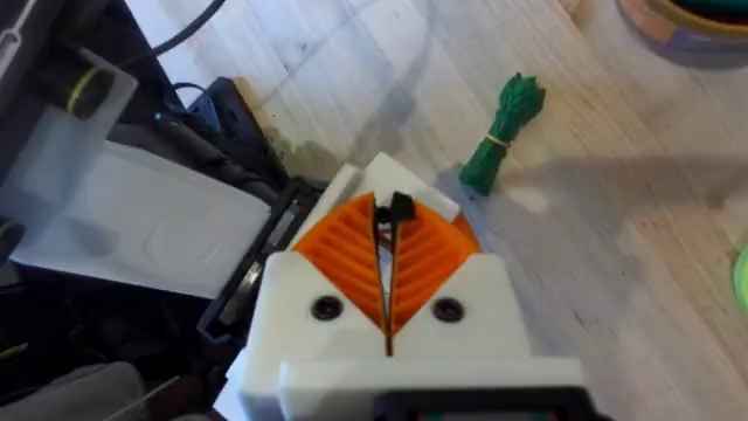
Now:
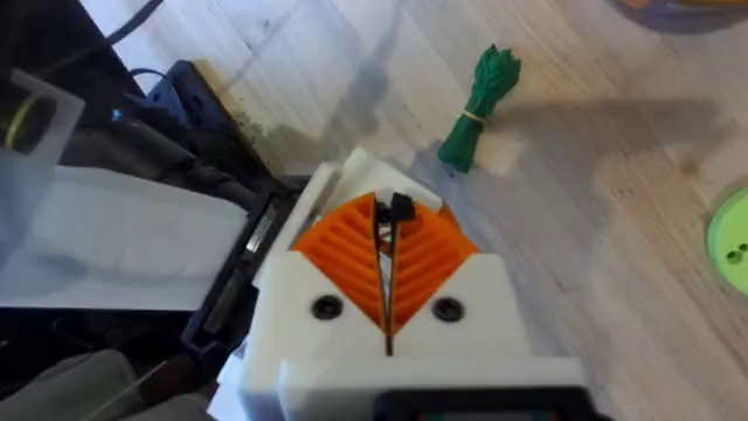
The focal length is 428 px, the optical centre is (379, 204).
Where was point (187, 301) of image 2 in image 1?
[206, 288]
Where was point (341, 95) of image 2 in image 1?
[369, 116]
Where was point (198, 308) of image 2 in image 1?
[215, 297]
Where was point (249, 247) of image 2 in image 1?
[270, 242]
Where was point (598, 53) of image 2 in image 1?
[623, 85]
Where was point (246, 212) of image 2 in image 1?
[268, 207]
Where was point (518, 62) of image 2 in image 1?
[542, 90]
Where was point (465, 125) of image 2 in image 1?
[488, 148]
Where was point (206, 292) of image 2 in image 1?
[224, 283]
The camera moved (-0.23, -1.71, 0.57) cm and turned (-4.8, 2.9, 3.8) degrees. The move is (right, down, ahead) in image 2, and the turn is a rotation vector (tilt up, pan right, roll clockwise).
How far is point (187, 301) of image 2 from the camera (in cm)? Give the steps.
Match in image 1: (206, 288)
Lens distortion: small
Without the rotation = (206, 288) rotated by (4.8, -2.9, -3.8) degrees = (188, 265)
Shift in y = 265 − 301 = -36 px
Pixels from centre = 265 − 204 = 61 px
Depth = (focal length × move down − pixels from centre × move ahead) ÷ shift = (428 × (-1.71) − 61 × 0.57) ÷ (-36) = (-731.88 − 34.77) ÷ (-36) = -766.65 ÷ (-36) = 21.3 cm
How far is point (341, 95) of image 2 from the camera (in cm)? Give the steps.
Match in image 1: (369, 116)
Lens distortion: small
Without the rotation = (369, 116) rotated by (4.8, -2.9, -3.8) degrees = (340, 79)
Shift in y = 79 − 95 = -16 px
Pixels from centre = 79 − 204 = -125 px
Depth = (focal length × move down − pixels from centre × move ahead) ÷ shift = (428 × (-1.71) − (-125) × 0.57) ÷ (-16) = (-731.88 − (-71.25)) ÷ (-16) = -660.63 ÷ (-16) = 41.3 cm
